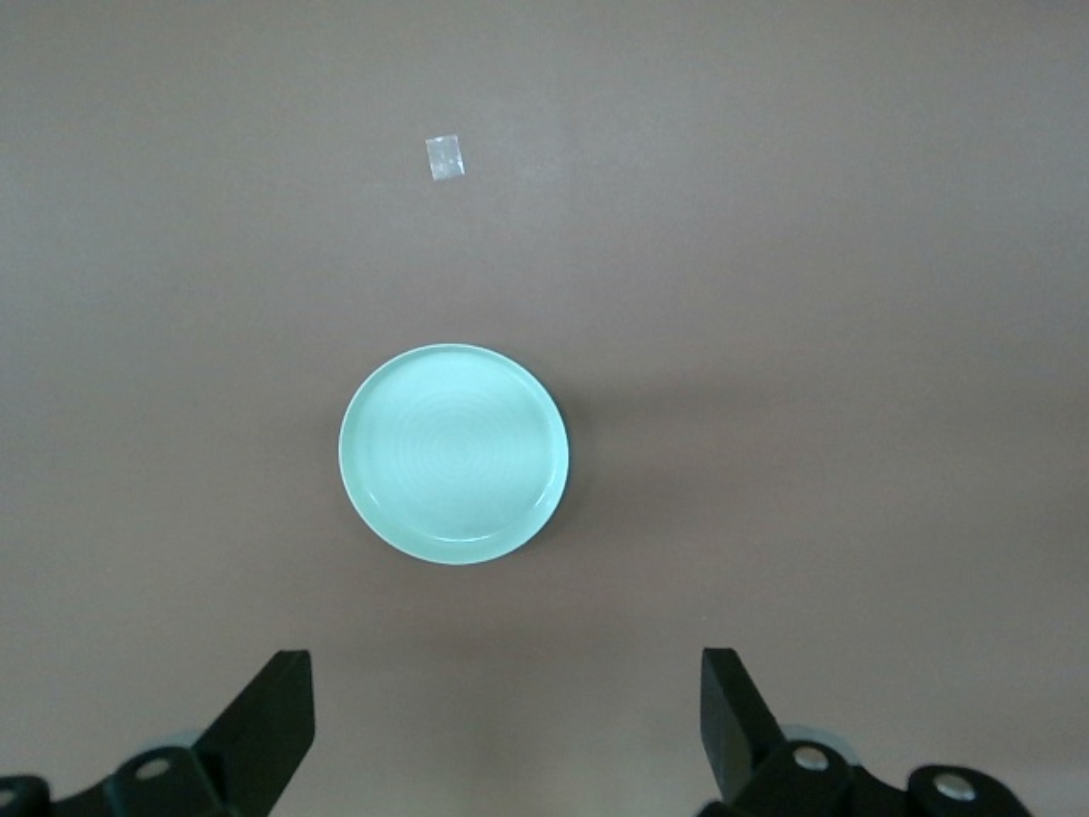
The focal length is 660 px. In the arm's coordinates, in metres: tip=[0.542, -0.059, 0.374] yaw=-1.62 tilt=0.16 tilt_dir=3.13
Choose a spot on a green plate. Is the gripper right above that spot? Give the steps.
Green plate: at (455, 455)
Spot straight below the gripper: (532, 378)
Offset right in the picture ≈ -0.066 m
Offset up in the picture ≈ -0.064 m
Picture right, in the arm's axes = (cos(yaw), sin(yaw)) = (cos(-1.62), sin(-1.62)) = (-0.049, -0.999)
Picture up, in the arm's axes = (-sin(yaw), cos(yaw)) = (0.999, -0.049)
Move = offset right × picture right + offset up × picture up = -0.066 × (-0.049, -0.999) + (-0.064) × (0.999, -0.049) = (-0.061, 0.069) m
Target = tip + move = (0.542, -0.059) + (-0.061, 0.069) = (0.481, 0.010) m
Distance to move = √((-0.061)² + 0.069²) = 0.092 m
Lined up (within 0.02 m)? 0.092 ≥ 0.02, so no
